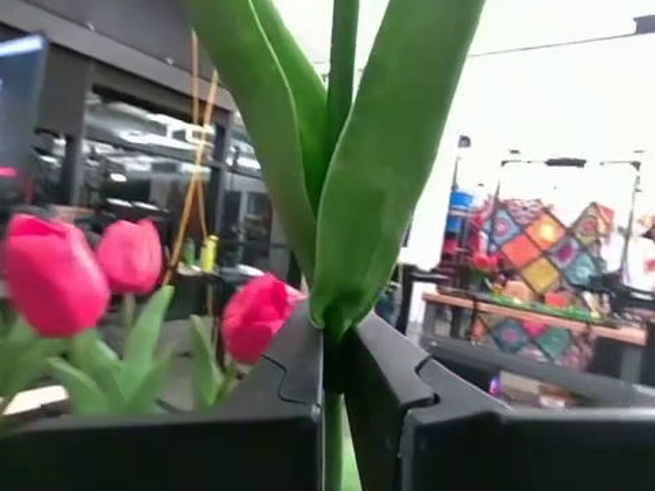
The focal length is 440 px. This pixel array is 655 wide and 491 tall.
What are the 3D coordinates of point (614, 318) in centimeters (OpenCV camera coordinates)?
(176.4, 45.1, 282.2)

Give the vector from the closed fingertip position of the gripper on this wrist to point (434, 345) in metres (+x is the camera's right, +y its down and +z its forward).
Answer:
(0.671, 0.618, 2.743)

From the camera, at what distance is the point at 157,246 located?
28.1cm

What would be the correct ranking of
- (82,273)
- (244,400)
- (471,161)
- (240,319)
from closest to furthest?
1. (244,400)
2. (82,273)
3. (240,319)
4. (471,161)

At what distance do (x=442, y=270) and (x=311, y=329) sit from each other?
3420 millimetres

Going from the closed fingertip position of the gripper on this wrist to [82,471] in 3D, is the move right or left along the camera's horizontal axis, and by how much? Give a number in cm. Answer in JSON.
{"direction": "left", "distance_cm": 2.4}

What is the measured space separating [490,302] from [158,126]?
3048mm

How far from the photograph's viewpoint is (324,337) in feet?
0.282

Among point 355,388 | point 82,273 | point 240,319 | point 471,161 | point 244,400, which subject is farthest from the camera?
point 471,161

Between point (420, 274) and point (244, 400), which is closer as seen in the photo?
point (244, 400)

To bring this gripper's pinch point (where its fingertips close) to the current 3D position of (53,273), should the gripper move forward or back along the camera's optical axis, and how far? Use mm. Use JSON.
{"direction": "forward", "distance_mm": 43}

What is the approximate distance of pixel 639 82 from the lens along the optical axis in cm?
353.2

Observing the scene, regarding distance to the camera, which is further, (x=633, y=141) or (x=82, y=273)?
(x=633, y=141)

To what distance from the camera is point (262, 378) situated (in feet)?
0.223

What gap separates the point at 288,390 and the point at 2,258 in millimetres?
137

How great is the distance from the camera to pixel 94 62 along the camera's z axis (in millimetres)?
3265

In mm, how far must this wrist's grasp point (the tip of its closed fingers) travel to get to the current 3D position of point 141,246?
196

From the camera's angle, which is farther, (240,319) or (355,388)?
(240,319)

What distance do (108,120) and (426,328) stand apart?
115.48 inches

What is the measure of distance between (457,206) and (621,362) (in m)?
2.066

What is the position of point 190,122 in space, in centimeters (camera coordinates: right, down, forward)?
(-128.8, -115.7, 407.8)

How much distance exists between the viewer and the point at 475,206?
4.247 metres

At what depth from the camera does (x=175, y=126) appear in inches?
156.02

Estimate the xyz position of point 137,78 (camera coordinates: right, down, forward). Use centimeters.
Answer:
(-158.0, -138.6, 357.0)

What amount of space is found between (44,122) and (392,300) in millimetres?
2956

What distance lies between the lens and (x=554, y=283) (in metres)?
3.827

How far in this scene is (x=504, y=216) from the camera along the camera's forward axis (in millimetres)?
4087
